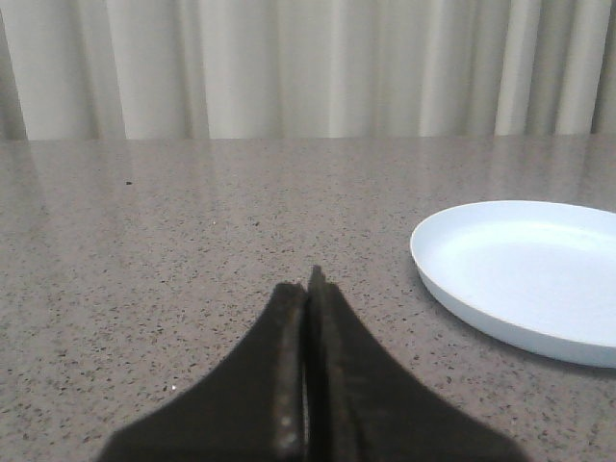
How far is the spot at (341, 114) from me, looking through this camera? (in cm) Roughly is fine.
Maybe 69 cm.
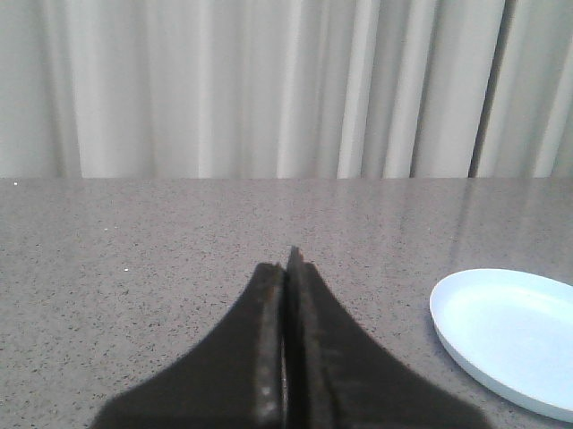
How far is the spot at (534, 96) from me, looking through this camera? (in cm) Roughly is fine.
Maybe 79 cm.
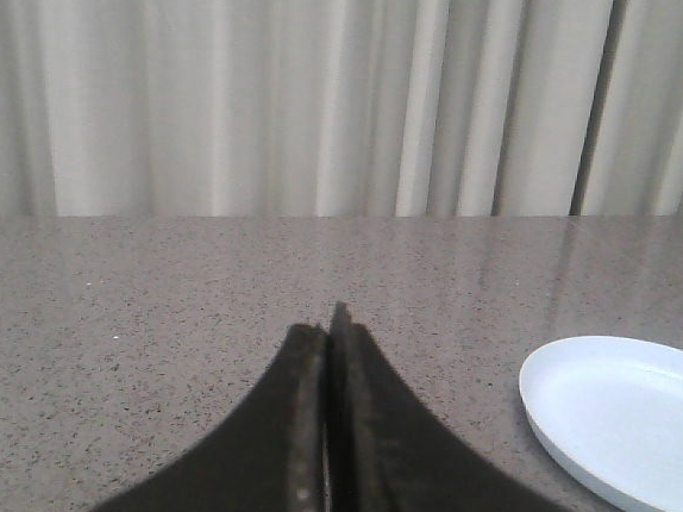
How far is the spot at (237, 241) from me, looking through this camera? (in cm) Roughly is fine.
Maybe 66 cm.
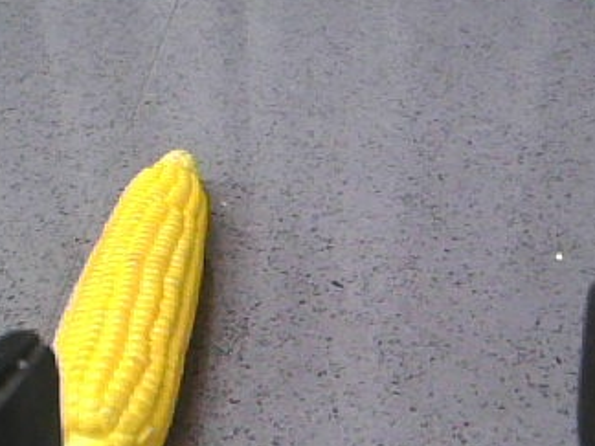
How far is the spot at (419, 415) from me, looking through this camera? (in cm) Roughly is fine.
Maybe 36 cm.
